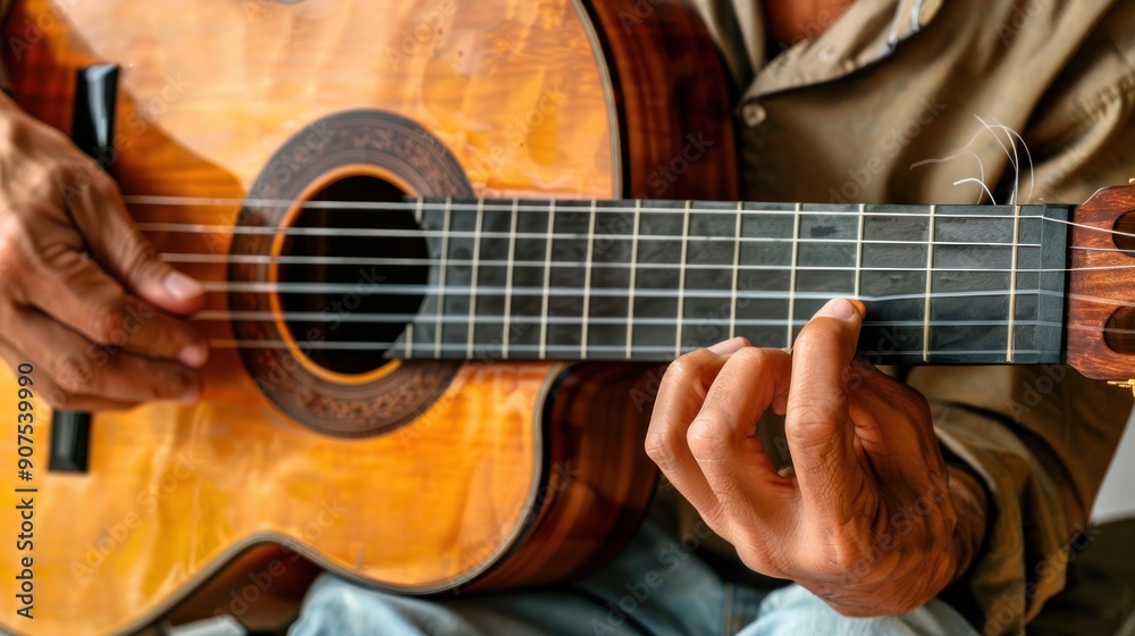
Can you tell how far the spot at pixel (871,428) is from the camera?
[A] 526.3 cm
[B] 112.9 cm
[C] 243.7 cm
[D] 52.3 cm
[D]
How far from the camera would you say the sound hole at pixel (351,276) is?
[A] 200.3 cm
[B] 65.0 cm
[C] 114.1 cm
[B]
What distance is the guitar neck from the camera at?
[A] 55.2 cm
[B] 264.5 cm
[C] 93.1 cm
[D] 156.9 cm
[A]
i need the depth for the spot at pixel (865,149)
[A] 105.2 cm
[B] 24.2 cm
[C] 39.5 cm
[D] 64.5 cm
[D]
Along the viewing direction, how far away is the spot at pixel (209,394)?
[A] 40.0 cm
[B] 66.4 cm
[B]
